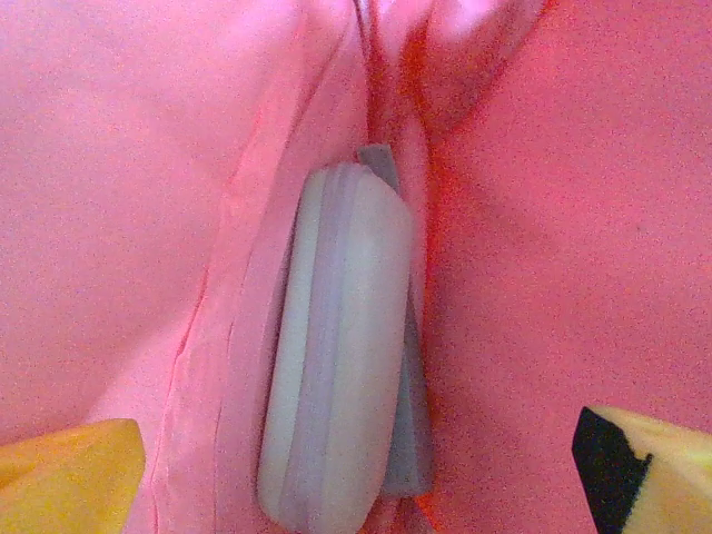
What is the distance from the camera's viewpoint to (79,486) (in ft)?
0.24

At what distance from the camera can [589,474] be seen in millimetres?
85

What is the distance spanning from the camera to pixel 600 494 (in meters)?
0.08

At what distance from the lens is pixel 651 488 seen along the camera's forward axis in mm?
68

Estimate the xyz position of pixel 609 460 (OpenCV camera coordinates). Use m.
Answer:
(0.046, 0.034, 0.078)

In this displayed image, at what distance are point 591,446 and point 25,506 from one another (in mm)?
96

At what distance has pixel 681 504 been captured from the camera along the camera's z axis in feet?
0.21

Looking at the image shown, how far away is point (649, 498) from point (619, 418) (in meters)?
0.01

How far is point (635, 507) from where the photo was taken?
0.07 metres

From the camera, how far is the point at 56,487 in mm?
68

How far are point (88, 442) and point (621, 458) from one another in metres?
0.09

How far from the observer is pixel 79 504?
0.07 metres

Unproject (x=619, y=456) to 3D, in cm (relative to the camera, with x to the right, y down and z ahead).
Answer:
(4.7, 3.3, 7.5)

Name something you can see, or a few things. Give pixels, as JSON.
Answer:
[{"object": "pale pencil case", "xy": [339, 356]}]
